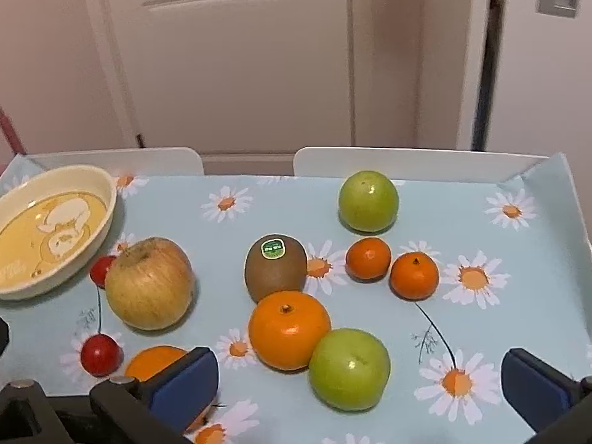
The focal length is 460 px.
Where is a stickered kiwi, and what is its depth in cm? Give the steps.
Location: (276, 267)
Edges: (244, 273), (307, 257)
Apparent size = √((307 − 244)² + (273 − 257)²) = 65 px
Physical size ≈ 5.2 cm
Distance from the camera = focal length × physical size / apparent size = 460 × 5.2 / 65 = 36.8 cm
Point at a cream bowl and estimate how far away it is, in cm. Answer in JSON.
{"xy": [37, 229], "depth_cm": 42.7}
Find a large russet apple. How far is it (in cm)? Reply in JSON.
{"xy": [149, 282], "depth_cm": 30.7}
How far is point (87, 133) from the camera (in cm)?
124.6
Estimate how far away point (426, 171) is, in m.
0.465
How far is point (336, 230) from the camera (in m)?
0.426
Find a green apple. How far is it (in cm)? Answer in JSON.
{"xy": [348, 369], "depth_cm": 27.1}
